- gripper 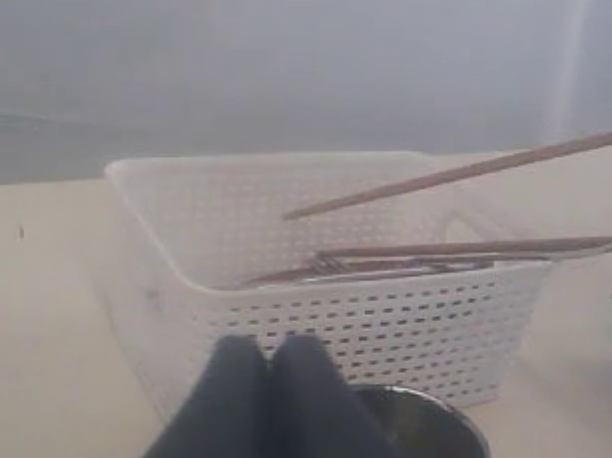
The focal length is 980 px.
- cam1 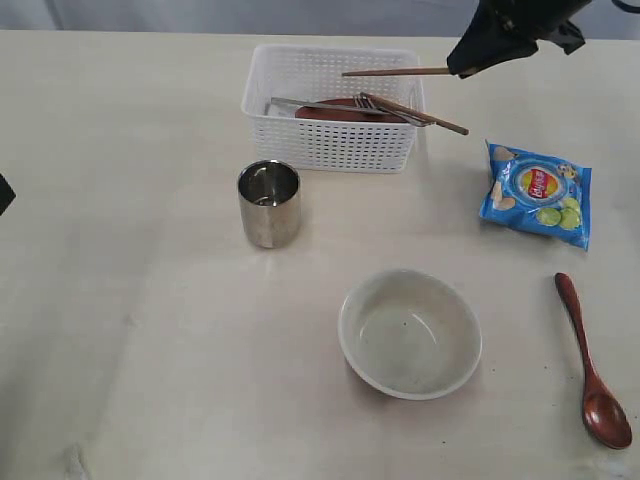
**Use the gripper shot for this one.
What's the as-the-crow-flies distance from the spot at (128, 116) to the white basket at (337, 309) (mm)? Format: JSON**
{"result_mm": 544}

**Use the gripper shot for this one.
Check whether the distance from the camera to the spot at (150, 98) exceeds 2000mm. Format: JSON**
{"result": false}

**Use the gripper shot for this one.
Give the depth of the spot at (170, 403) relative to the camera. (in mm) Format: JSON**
{"result_mm": 479}

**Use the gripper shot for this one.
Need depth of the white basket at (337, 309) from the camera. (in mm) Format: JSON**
{"result_mm": 457}

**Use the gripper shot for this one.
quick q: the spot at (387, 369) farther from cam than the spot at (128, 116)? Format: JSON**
{"result": false}

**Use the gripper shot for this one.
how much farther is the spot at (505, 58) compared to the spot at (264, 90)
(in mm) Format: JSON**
{"result_mm": 160}

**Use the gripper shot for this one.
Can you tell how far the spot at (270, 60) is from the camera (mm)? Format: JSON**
{"result_mm": 1000}

